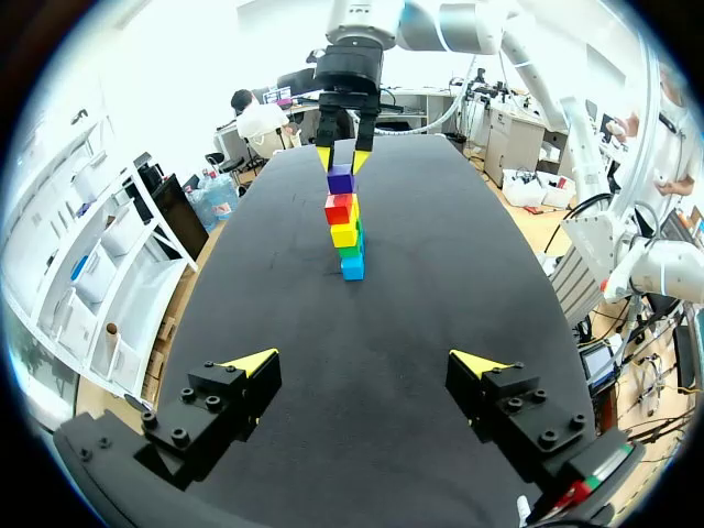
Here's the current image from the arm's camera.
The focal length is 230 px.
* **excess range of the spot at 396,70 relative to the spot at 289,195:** 143 centimeters.
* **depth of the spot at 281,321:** 33 centimeters.
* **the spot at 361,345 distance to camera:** 30 centimeters.
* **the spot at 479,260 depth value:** 37 centimeters.
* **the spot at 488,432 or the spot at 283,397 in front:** The spot at 488,432.
